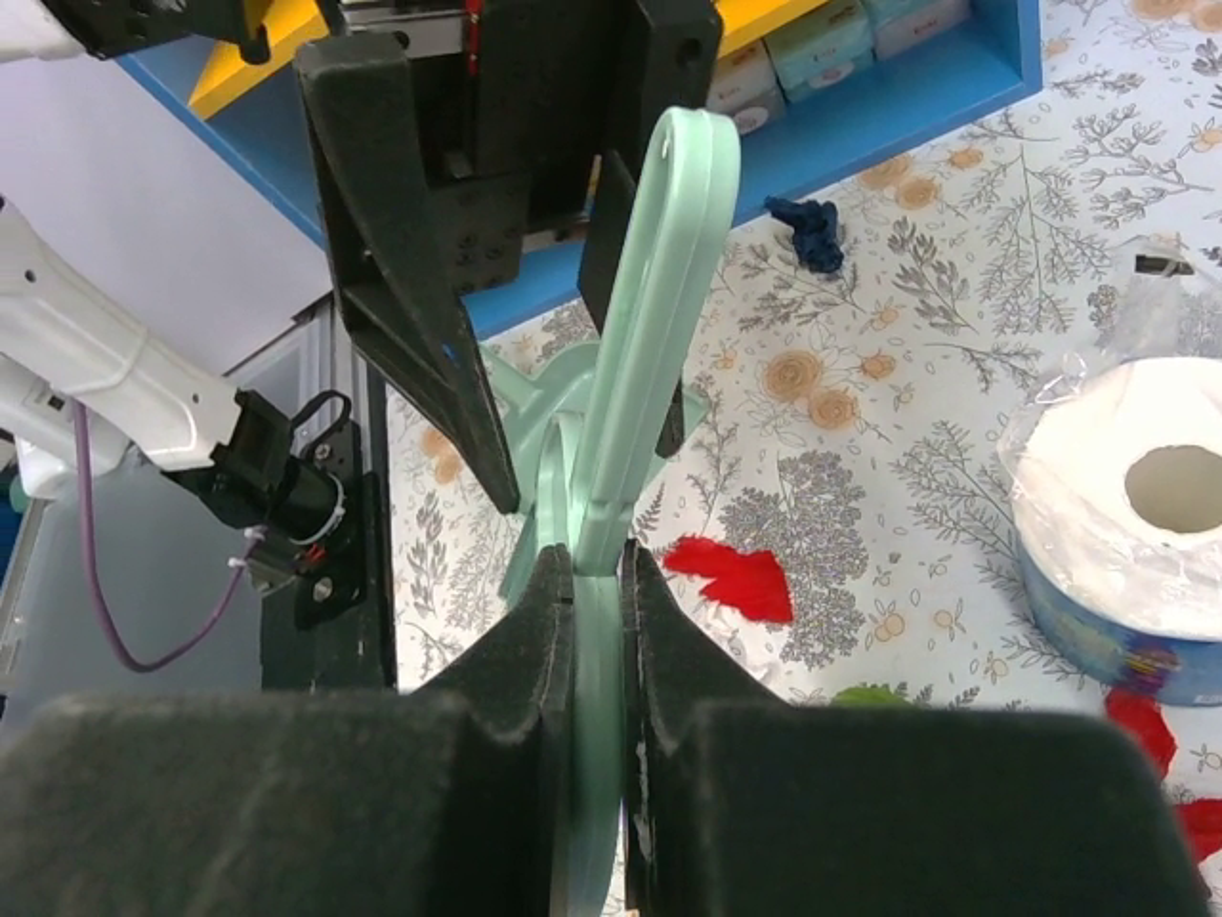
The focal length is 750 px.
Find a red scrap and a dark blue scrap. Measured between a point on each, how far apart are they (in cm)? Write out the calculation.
Red scrap: at (749, 583), depth ≈ 43.5 cm
Dark blue scrap: at (812, 220), depth ≈ 51.5 cm
Offset across the image ≈ 24.4 cm
Depth offset = 51.5 - 43.5 = 8.0 cm
Distance = sqrt(offset across the image^2 + depth offset^2) = sqrt(24.4^2 + 8.0^2) = 25.7 cm
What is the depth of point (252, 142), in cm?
53.0
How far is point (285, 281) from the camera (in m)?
0.82
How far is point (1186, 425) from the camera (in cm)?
27.0
